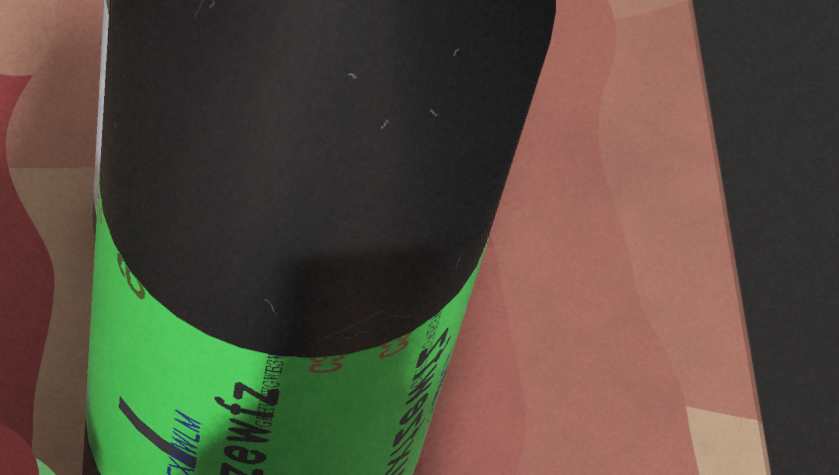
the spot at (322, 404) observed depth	57 centimeters.
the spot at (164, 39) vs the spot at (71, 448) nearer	The spot at (164, 39).
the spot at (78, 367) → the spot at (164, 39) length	25 centimeters.
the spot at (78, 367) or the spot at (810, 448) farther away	The spot at (810, 448).
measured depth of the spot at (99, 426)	64 centimeters.
